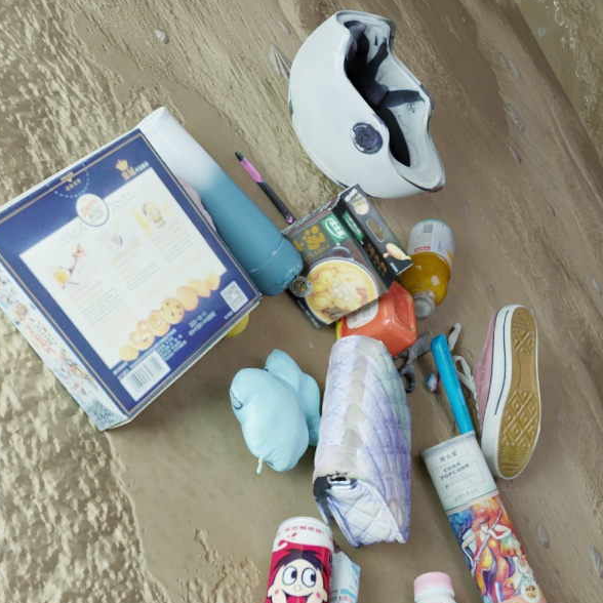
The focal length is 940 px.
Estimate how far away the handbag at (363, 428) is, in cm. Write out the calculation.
Edge pixels: (365, 337), (360, 547)
Physical size across the view ≈ 21.2 cm
Size in pixels = √((365 - 360)² + (547 - 337)²) = 210 px
Depth = focal length · physical size / size in pixels = 940 · 21.2 / 210 = 94.9 cm
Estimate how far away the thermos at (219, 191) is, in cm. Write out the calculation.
Edge pixels: (157, 108), (289, 285)
Physical size across the view ≈ 22.2 cm
Size in pixels = √((289 - 157)² + (285 - 108)²) = 221 px
Depth = focal length · physical size / size in pixels = 940 · 22.2 / 221 = 94.4 cm
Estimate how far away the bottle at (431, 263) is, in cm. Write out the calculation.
Edge pixels: (436, 219), (418, 318)
Physical size across the view ≈ 14.0 cm
Size in pixels = √((436 - 418)² + (318 - 219)²) = 101 px
Depth = focal length · physical size / size in pixels = 940 · 14.0 / 101 = 130.3 cm
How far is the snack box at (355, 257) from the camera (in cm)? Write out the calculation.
Edge pixels: (288, 293), (387, 224)
Physical size across the view ≈ 13.3 cm
Size in pixels = √((387 - 288)² + (293 - 224)²) = 121 px
Depth = focal length · physical size / size in pixels = 940 · 13.3 / 121 = 103.3 cm
